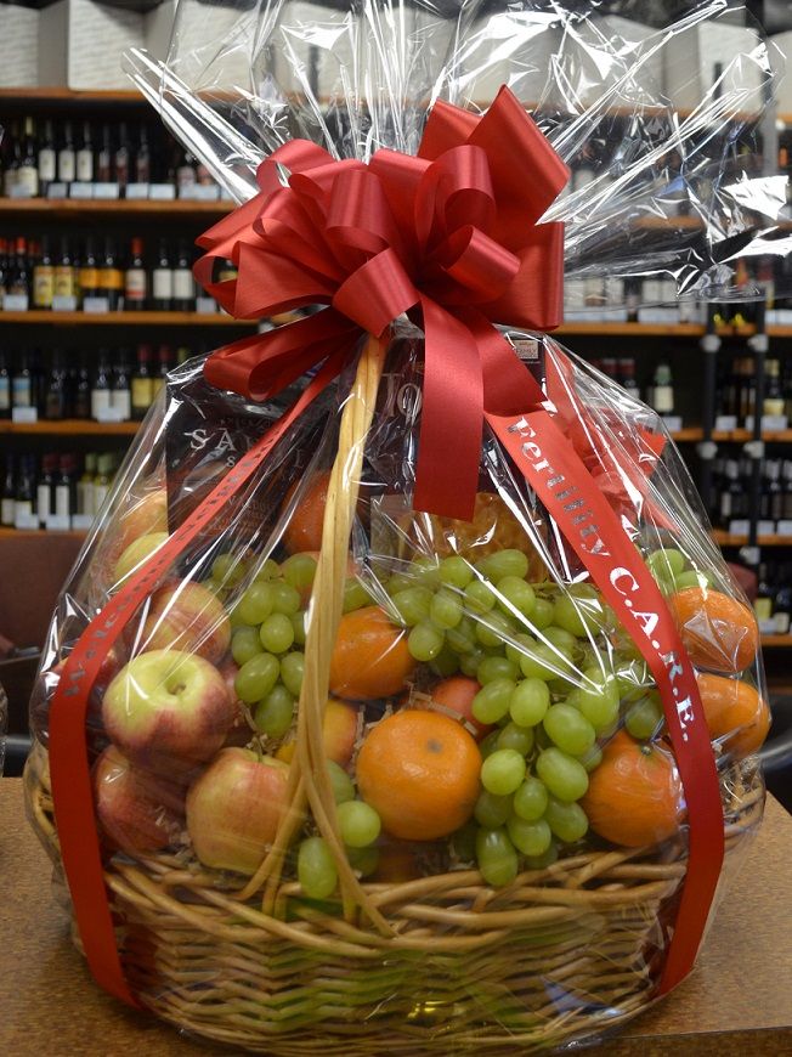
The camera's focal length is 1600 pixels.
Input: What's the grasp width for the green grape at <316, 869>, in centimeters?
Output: ~2.1 cm
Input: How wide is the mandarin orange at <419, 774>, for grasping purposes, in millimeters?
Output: ~71 mm
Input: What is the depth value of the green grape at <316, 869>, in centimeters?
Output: ~89.4 cm
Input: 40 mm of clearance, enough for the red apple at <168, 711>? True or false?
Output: false
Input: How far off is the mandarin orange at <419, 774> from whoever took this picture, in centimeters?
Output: ~90.1 cm
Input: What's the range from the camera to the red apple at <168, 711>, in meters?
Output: ~0.927 m
